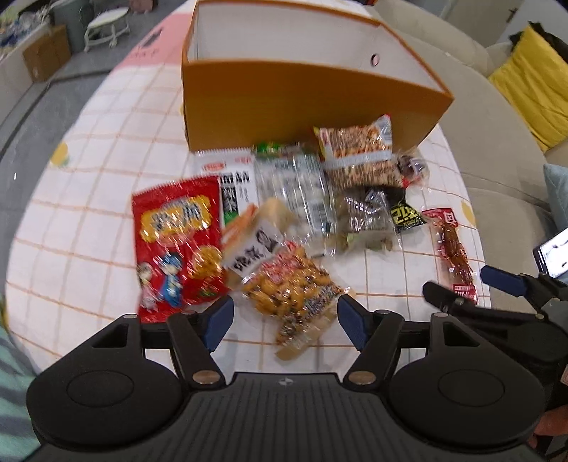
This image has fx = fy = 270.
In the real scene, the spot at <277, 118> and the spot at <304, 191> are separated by 75 millimeters, point to point.
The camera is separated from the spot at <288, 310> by 200 millimeters.
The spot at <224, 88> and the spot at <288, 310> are 187 millimeters apart.
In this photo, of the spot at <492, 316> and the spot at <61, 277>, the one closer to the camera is the spot at <492, 316>.
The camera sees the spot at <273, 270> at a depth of 207 millimeters.
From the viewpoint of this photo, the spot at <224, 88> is 191 millimeters away.
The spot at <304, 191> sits 239 millimeters from the camera.
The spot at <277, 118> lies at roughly 235 millimeters from the camera.
